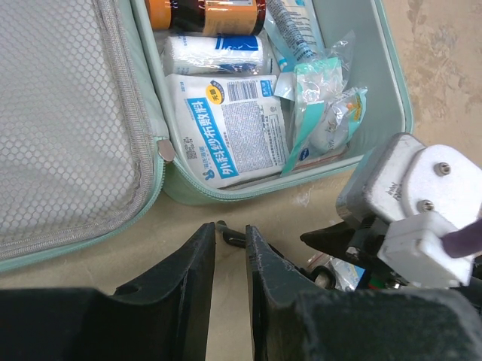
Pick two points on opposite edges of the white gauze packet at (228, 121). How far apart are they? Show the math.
Actual size ≈ 9.2 cm
Opposite edges: (221, 77), (238, 183)
Size in the image = √((238 − 221)² + (183 − 77)²) = 107 px
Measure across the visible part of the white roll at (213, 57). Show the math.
Actual size ≈ 2.8 cm
Opposite edges: (213, 37), (213, 72)
Size in the image = 72 − 37 = 35 px
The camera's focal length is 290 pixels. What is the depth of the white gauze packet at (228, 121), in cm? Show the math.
Depth = focal length × actual size / size in the image = 290 × 9.2 / 107 = 24.9 cm
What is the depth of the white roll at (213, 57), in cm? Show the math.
Depth = focal length × actual size / size in the image = 290 × 2.8 / 35 = 23.2 cm
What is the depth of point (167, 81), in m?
0.236
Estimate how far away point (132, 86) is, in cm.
16.1
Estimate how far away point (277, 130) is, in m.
0.272
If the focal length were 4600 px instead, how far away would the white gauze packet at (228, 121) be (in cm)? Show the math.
Depth = focal length × actual size / size in the image = 4600 × 9.2 / 107 = 395.5 cm
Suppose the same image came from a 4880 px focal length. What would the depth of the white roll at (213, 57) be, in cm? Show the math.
Depth = focal length × actual size / size in the image = 4880 × 2.8 / 35 = 390.4 cm
